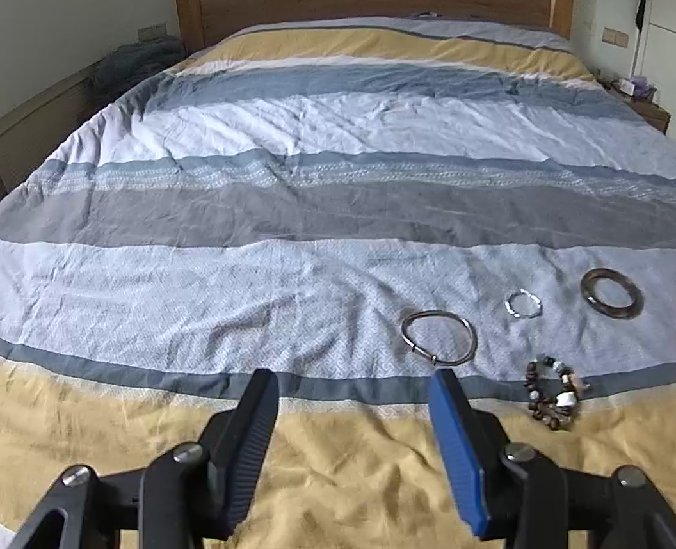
**Question:** Would you say the spot at pixel (227, 34) is behind the spot at pixel (460, 50), depth-wise, from the camera's view? Return JSON.
**Answer:** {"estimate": true}

**Question:** So how far is the spot at pixel (33, 330) from the spot at pixel (466, 148)? Give it in millimetres. No need to be exact. Return JSON.
**Answer:** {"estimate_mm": 713}

**Question:** Distance of the spot at pixel (466, 148) from the lens? Give it in millimetres. No need to be exact. Return JSON.
**Answer:** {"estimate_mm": 648}

